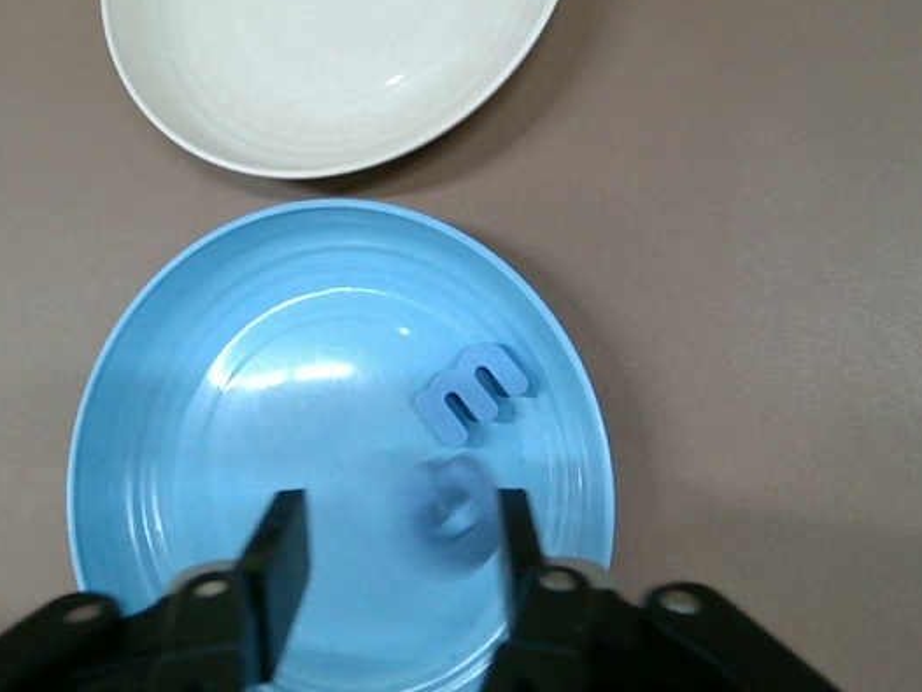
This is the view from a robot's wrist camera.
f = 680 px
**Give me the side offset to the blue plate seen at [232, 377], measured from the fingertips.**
Best guess: 0.070 metres left.

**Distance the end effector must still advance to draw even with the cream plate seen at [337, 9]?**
Around 0.129 metres to go.

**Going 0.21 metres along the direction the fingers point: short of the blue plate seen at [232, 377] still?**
No.

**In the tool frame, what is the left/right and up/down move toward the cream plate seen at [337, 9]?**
Move the gripper 0.032 metres left and 0.153 metres up.

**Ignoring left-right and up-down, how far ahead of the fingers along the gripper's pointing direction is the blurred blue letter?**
0.064 metres along the approach axis.

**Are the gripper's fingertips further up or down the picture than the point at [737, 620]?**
In the picture, the gripper's fingertips appear further up.

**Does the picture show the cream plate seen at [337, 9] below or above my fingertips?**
In the picture, the cream plate seen at [337, 9] is above the fingertips.

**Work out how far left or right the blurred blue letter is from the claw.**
Best guess: 0.013 metres right.

